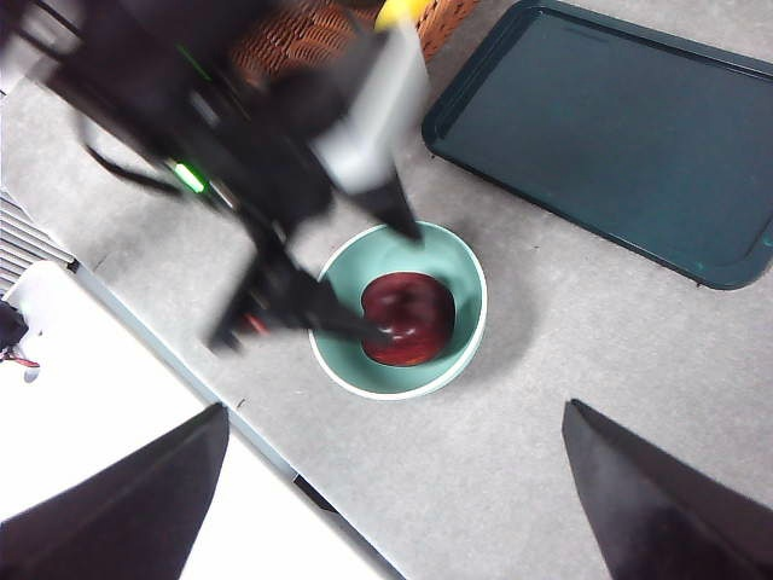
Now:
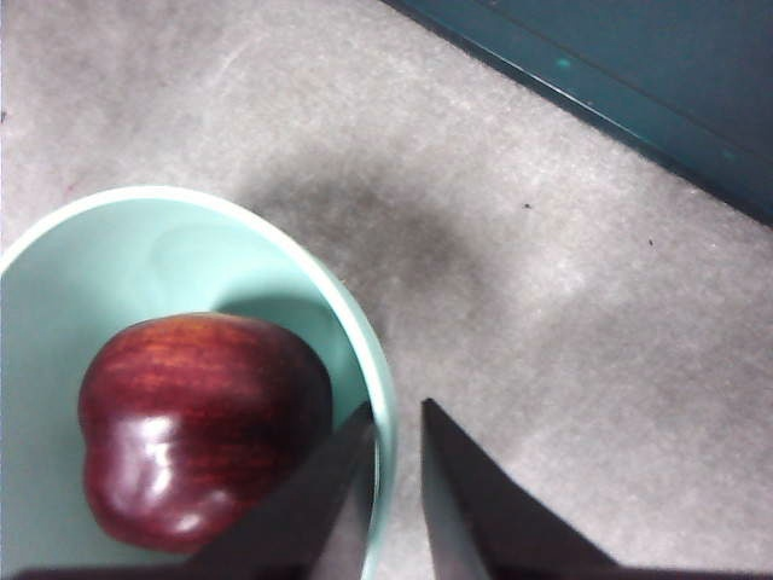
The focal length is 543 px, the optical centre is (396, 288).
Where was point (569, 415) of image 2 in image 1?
[556, 326]
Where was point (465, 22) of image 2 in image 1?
[511, 181]
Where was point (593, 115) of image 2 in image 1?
[561, 212]
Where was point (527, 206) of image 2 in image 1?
[536, 247]
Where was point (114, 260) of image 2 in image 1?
[374, 254]
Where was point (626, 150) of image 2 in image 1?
[575, 225]
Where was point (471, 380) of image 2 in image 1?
[513, 315]
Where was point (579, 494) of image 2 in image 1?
[561, 359]
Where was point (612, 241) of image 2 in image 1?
[571, 258]
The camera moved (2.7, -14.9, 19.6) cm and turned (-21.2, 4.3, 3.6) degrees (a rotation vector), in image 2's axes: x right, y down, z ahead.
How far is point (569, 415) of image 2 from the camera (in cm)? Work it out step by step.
In image 1: (556, 326)
Lens distortion: small
With the camera's turn undone = (556, 326) rotated by (21.2, -4.3, -3.6) degrees = (514, 112)
Shift in y = 112 − 415 = -303 px
Pixels from centre = 112 − 288 = -176 px
Depth = (focal length × move down − pixels from centre × move ahead) ÷ shift = (543 × (-14.9) − (-176) × 19.6) ÷ (-303) = (-8090.7 − (-3449.6)) ÷ (-303) = -4641.1 ÷ (-303) = 15.3 cm
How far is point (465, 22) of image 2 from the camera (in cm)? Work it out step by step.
In image 1: (511, 181)
Lens distortion: small
With the camera's turn undone = (511, 181) rotated by (21.2, -4.3, -3.6) degrees = (469, -60)
Shift in y = -60 − 22 = -82 px
Pixels from centre = -60 − 288 = -348 px
Depth = (focal length × move down − pixels from centre × move ahead) ÷ shift = (543 × (-14.9) − (-348) × 19.6) ÷ (-82) = (-8090.7 − (-6820.8)) ÷ (-82) = -1269.9 ÷ (-82) = 15.5 cm
